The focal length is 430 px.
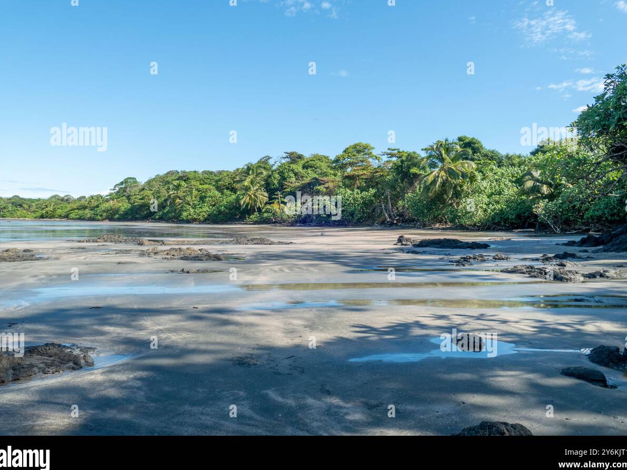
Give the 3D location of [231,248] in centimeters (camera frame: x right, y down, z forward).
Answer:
(-390, 65, 2072)

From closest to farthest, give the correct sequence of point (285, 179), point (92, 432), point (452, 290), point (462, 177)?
point (92, 432) < point (452, 290) < point (462, 177) < point (285, 179)

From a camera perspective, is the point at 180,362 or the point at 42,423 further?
the point at 180,362

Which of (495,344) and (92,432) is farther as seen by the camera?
(495,344)

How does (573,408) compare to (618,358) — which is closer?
(573,408)

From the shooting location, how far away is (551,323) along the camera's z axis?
5.87m

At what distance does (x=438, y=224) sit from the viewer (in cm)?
4329

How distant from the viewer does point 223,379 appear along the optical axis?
157 inches

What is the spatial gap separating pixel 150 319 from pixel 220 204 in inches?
2765

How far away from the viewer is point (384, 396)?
3564 millimetres

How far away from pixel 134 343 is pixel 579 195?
691 inches

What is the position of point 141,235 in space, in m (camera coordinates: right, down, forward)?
(-13.73, 0.03, 34.49)

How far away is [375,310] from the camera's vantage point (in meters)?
6.87

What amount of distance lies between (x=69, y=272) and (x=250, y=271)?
4997 mm

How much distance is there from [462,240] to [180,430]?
22.3 m

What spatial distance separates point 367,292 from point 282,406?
5.38m

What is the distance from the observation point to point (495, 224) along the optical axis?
36854mm

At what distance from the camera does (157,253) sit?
57.7ft

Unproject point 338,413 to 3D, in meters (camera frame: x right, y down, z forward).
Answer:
(0.19, 1.33, 3.24)

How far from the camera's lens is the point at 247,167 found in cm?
7299

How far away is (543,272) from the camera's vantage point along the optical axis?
409 inches

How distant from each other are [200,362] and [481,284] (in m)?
6.95

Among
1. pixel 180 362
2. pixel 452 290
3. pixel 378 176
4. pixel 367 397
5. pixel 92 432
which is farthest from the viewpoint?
pixel 378 176
